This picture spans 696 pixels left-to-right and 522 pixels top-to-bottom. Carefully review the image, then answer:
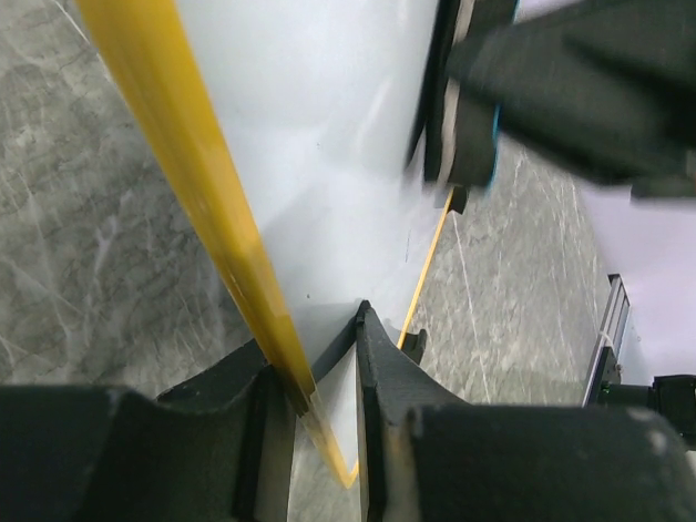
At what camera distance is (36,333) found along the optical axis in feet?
0.559

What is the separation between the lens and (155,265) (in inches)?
8.18

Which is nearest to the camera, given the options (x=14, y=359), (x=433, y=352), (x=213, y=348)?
(x=14, y=359)

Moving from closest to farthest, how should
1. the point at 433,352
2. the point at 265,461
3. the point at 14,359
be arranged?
the point at 265,461, the point at 14,359, the point at 433,352

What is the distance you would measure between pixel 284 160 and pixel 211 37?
0.025m

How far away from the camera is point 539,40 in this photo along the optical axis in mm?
131

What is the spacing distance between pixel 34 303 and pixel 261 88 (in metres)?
0.163

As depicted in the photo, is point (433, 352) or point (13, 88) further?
point (433, 352)

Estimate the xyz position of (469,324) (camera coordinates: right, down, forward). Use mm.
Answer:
(114, 59, 406)

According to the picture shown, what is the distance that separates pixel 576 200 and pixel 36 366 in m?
0.736

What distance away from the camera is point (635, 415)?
0.034 metres

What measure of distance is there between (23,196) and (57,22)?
82 mm

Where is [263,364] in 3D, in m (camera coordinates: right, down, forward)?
(-0.018, 0.022, 0.094)

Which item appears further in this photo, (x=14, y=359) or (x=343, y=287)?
(x=14, y=359)

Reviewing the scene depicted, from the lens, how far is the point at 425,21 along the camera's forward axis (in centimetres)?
12.3

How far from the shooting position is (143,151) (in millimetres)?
211

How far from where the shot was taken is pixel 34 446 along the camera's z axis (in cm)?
3.2

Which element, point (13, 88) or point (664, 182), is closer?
point (664, 182)

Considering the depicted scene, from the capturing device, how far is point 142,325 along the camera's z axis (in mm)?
200

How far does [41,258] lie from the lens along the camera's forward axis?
175mm

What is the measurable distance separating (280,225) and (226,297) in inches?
6.51

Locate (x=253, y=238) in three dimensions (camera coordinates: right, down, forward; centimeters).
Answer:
(-1.5, -0.4, 7.0)

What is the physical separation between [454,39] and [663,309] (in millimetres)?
887
